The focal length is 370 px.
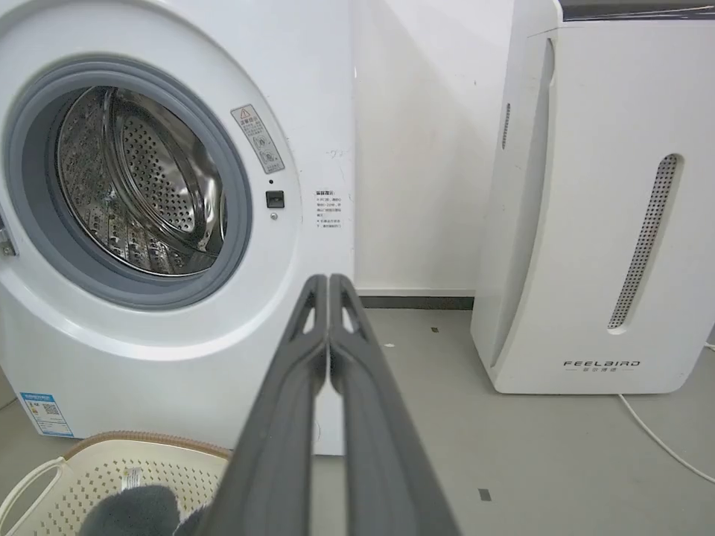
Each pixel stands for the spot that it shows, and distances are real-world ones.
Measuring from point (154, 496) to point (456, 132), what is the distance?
909mm

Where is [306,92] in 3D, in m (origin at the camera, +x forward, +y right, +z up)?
(0.379, -0.053, 0.184)

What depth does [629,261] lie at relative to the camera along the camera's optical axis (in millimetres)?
631

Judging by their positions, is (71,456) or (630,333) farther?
(630,333)

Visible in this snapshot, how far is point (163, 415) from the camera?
0.595 metres

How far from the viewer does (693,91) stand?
0.517 meters

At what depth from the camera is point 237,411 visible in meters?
0.586

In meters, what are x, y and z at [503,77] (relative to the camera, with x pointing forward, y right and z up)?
(0.837, 0.322, 0.424)

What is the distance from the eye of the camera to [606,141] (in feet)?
1.802

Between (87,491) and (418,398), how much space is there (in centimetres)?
60.7

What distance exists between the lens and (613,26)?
490 millimetres

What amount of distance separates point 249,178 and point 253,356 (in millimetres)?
262

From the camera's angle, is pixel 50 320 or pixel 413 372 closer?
pixel 50 320

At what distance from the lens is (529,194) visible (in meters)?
0.628

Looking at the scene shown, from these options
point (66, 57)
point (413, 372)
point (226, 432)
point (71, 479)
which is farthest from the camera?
point (413, 372)

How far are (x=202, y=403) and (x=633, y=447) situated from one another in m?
0.768

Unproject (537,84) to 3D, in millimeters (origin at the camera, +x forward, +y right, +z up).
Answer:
(557, 264, 271)

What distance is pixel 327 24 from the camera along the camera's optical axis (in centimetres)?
35.2

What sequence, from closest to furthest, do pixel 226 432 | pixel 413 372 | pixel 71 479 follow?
pixel 71 479, pixel 226 432, pixel 413 372

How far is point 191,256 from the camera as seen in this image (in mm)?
861

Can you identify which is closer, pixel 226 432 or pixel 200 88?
pixel 200 88

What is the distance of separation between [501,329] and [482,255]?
0.580ft

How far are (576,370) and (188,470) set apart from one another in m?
0.725
